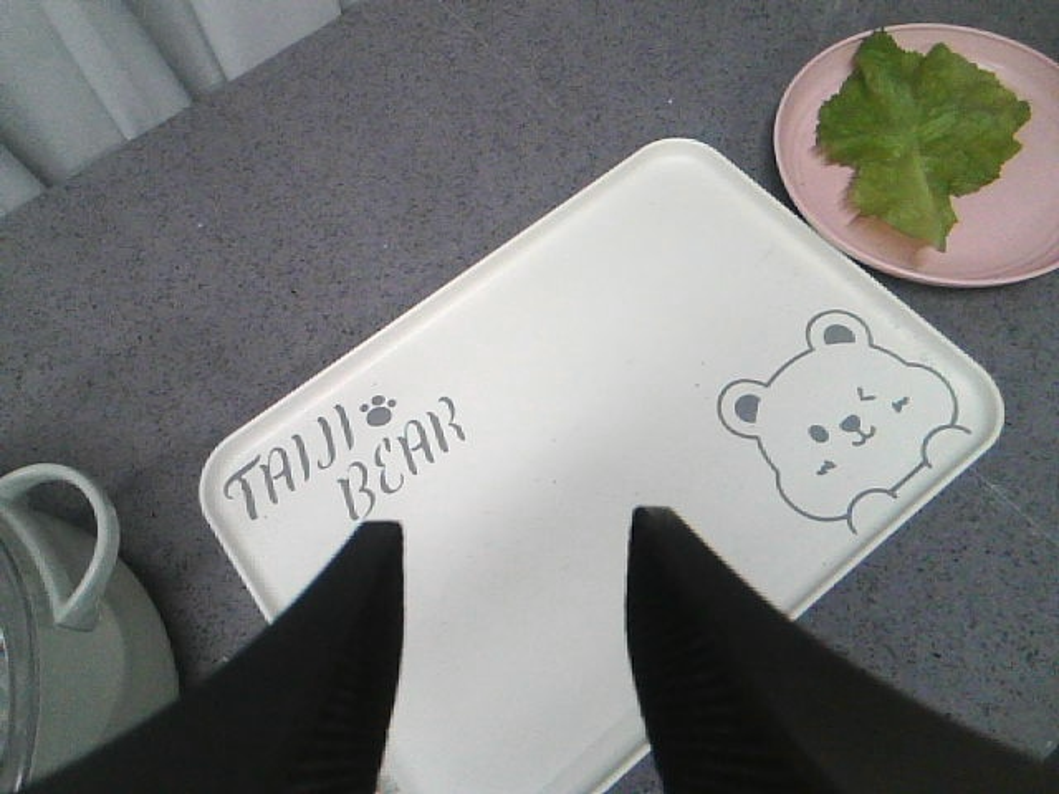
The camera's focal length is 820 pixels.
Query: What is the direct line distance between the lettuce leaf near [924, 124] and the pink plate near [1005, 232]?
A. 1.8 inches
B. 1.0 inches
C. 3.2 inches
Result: C
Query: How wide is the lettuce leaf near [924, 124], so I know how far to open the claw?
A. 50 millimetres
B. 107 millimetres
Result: B
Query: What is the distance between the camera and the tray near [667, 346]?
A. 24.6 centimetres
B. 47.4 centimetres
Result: B
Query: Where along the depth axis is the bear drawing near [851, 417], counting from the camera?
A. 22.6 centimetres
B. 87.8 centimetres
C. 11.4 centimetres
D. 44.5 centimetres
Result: D
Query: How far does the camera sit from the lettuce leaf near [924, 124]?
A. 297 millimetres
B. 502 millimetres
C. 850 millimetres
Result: B
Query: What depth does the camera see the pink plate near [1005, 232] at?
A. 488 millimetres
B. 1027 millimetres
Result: A
